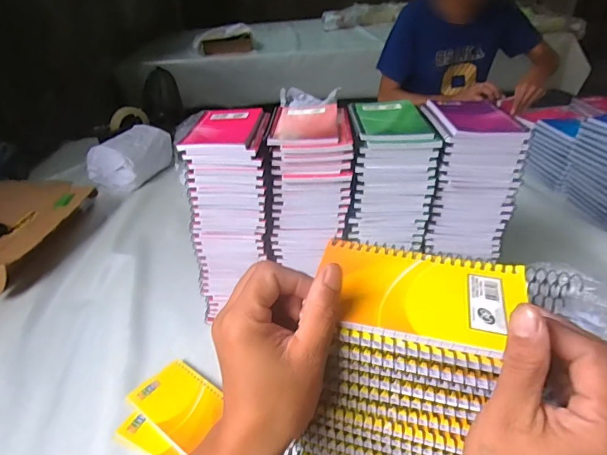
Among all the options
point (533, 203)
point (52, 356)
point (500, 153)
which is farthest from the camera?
point (533, 203)

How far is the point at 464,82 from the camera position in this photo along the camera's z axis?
4.827 feet

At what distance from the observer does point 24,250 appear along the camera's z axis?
2.257 feet

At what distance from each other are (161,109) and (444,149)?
1.416m

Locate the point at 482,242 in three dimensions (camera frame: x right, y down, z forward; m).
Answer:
(0.224, 0.019, 0.561)

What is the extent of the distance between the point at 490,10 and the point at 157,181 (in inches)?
45.08

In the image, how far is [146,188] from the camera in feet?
3.235

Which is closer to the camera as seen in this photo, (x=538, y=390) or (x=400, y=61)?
(x=538, y=390)

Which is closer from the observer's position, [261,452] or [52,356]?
[261,452]

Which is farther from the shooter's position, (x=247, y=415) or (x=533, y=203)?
(x=533, y=203)

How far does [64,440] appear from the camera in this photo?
46.8cm

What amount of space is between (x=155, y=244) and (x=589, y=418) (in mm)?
746

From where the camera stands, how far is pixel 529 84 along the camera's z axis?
1.240 metres

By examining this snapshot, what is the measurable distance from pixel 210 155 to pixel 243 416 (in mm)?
316

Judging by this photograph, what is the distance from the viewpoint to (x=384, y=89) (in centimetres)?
142.1

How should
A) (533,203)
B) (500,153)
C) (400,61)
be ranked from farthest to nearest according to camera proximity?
(400,61)
(533,203)
(500,153)

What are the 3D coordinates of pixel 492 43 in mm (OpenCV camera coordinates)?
(610, -600, 1455)

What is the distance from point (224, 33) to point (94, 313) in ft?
7.190

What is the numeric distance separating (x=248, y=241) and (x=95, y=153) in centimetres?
60.4

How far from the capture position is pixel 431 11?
1315mm

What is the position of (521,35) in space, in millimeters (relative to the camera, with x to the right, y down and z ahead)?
(688, -609, 1425)

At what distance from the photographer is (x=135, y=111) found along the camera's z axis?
3.783 feet

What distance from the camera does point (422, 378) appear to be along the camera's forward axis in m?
0.258
